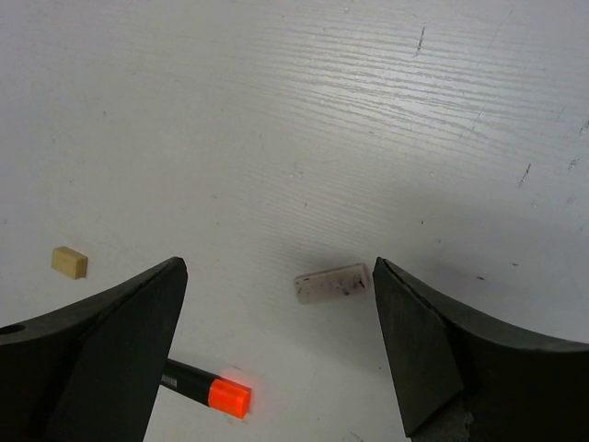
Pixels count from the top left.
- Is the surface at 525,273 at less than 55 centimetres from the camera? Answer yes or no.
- Yes.
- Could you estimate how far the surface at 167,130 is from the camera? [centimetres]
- 29.5 centimetres.
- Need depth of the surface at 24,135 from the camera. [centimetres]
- 35.3 centimetres.
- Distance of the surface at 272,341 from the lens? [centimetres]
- 29.6 centimetres.
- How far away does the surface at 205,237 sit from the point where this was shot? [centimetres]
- 30.0 centimetres.
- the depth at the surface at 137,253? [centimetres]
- 32.9 centimetres.
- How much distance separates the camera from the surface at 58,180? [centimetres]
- 34.7 centimetres.
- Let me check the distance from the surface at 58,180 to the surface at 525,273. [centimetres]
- 40.1 centimetres.
